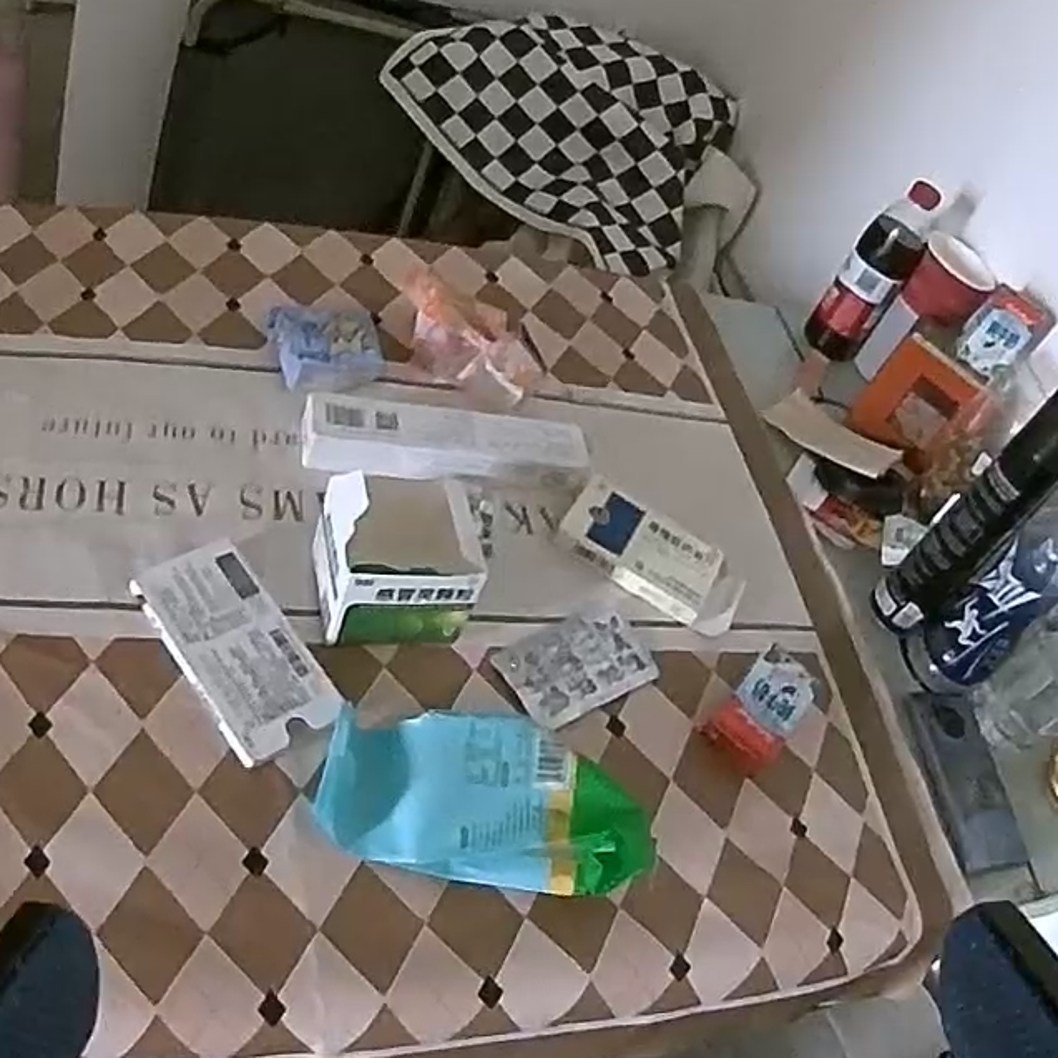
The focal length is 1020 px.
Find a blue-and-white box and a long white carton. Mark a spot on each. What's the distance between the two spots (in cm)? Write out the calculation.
Blue-and-white box: pixel (648, 547), depth ≈ 72.9 cm
Long white carton: pixel (449, 442), depth ≈ 70.7 cm
Offset in the image plane ≈ 16.0 cm
Depth offset = 72.9 − 70.7 = 2.2 cm
Distance = √(offset in the image plane² + depth offset²) = √(16.0² + 2.2²) = 16.2 cm
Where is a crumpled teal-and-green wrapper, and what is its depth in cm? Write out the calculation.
Location: (482, 804)
Edges: (314, 777), (647, 819)
Span in the image = √((647 − 314)² + (819 − 777)²) = 336 px
Real span ≈ 18.2 cm
Distance = focal length × real span ÷ span in the image = 1020 × 18.2 ÷ 336 = 55.2 cm
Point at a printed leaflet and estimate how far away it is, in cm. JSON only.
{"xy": [241, 646], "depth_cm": 57.6}
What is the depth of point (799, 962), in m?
0.582
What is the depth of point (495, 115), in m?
1.250
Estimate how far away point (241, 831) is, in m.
0.520
